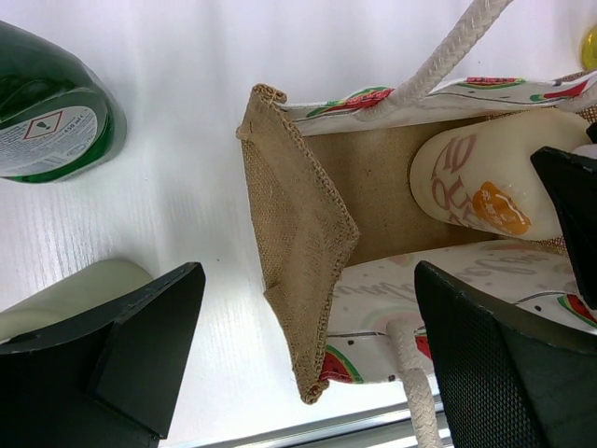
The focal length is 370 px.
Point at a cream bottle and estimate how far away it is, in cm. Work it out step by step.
Position in the image: (473, 176)
Edges: (483, 229), (509, 115)
Size in pixels = √((509 − 483)² + (229 − 115)²) = 117 px
Real size ≈ 7.1 cm
Distance = focal length × real size / size in pixels = 370 × 7.1 / 117 = 22.5 cm
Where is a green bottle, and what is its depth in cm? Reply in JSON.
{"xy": [62, 123], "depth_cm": 17.6}
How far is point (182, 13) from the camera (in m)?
0.264
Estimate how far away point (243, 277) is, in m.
0.292
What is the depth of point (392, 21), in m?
0.293
